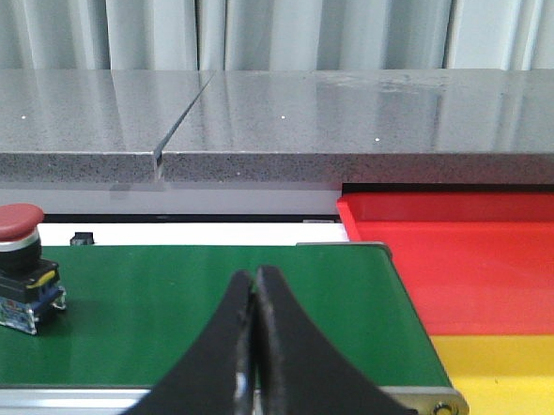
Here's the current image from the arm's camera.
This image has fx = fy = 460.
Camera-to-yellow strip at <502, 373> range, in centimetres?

33.9 cm

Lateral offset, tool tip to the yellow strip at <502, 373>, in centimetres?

right by 17.9 cm

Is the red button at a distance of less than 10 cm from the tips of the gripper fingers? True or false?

false

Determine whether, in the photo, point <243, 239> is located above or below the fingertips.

above

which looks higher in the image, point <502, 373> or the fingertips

the fingertips

